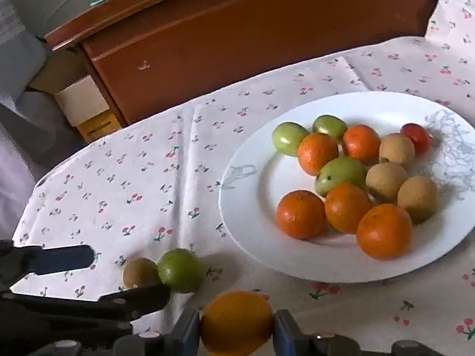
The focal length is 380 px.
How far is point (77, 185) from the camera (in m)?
0.431
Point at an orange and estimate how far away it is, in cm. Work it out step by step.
Location: (386, 229)
Edges: (384, 203), (384, 259)
Apparent size = 259 − 203 = 56 px
Real size ≈ 3.0 cm
Depth = focal length × real size ÷ apparent size = 380 × 3.0 ÷ 56 = 20.4 cm
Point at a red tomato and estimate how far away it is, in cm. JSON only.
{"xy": [417, 134], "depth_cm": 25.1}
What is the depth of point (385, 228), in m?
0.191
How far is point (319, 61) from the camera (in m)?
0.414
